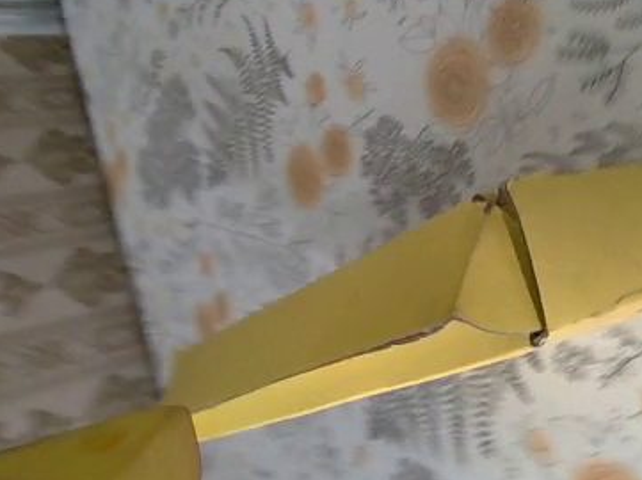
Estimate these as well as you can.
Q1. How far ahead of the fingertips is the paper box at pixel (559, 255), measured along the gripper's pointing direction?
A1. 0.048 meters

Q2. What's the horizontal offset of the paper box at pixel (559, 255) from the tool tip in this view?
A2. right 0.026 meters

